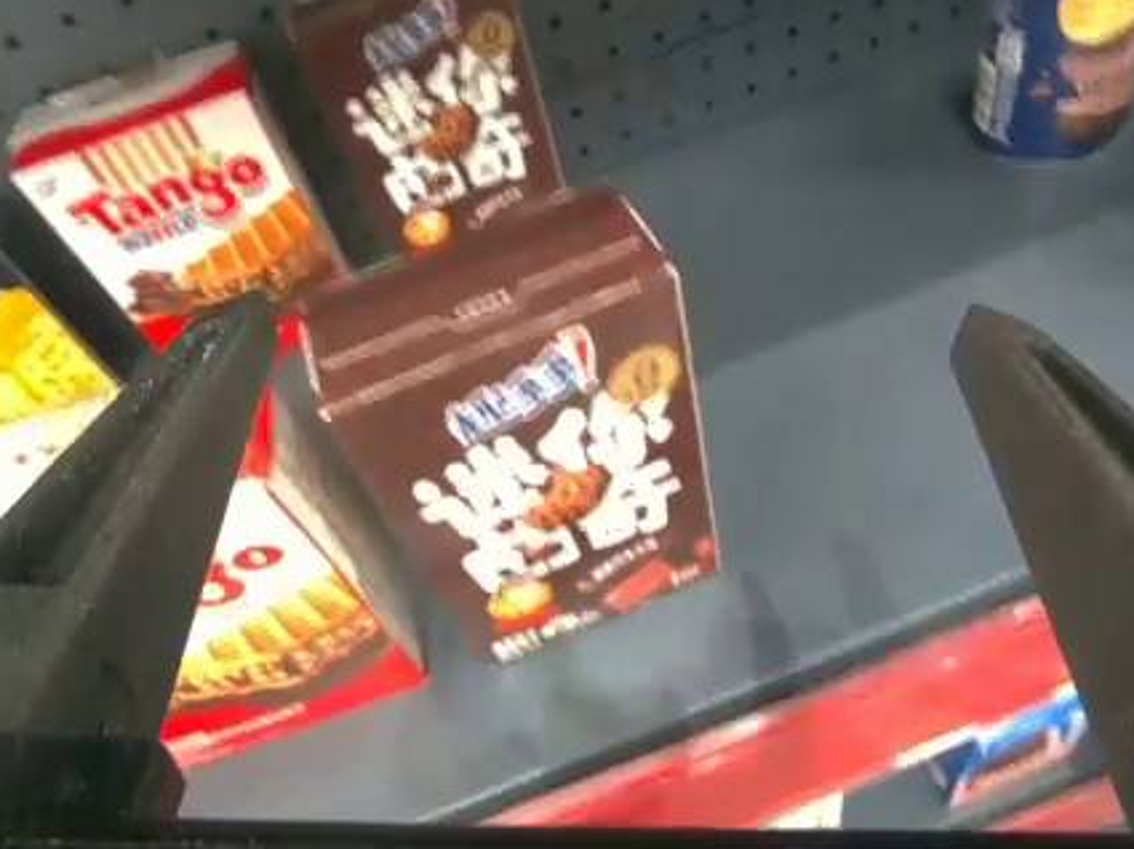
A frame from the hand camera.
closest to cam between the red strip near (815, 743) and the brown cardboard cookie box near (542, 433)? brown cardboard cookie box
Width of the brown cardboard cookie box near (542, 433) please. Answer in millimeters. 93
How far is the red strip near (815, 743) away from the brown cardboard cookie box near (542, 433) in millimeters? 155
